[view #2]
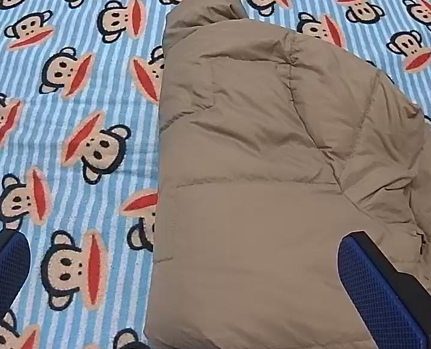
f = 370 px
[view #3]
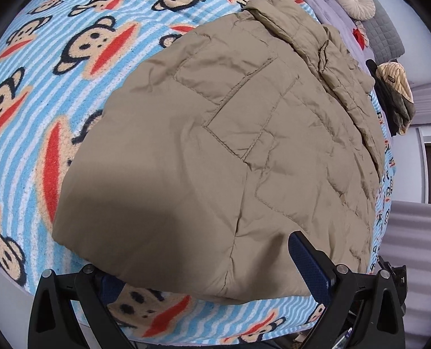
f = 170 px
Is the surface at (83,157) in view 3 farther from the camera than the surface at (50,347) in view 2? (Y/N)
N
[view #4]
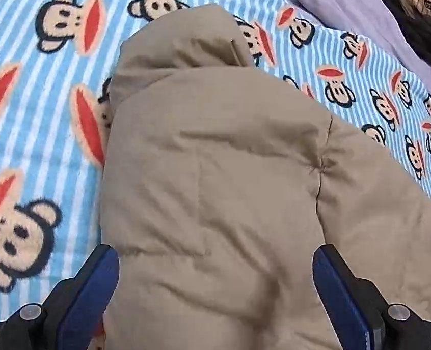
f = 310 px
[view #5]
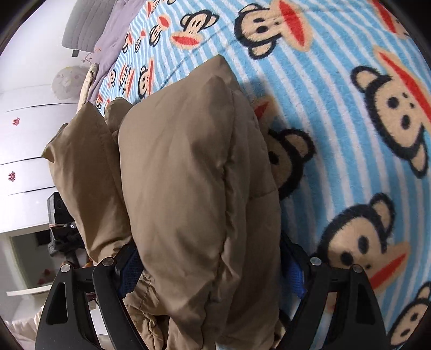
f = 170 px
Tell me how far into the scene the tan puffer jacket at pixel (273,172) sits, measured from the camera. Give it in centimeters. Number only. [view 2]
28.4
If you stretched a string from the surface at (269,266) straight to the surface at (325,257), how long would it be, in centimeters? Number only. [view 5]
4.4
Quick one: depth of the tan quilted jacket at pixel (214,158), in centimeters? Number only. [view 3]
10.9
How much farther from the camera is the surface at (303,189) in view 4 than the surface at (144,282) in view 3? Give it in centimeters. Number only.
8.4
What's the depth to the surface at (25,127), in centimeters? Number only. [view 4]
20.6
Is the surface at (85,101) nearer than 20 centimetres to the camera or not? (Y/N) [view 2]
N
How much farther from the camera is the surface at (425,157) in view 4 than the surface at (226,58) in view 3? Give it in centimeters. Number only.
38.8
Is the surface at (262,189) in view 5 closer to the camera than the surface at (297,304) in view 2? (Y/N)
Y
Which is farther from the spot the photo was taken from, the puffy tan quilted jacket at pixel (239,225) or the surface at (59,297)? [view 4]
puffy tan quilted jacket at pixel (239,225)
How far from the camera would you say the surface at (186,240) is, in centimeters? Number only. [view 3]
8.3
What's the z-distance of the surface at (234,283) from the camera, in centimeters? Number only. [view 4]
13.1
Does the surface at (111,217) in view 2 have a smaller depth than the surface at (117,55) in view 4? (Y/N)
N
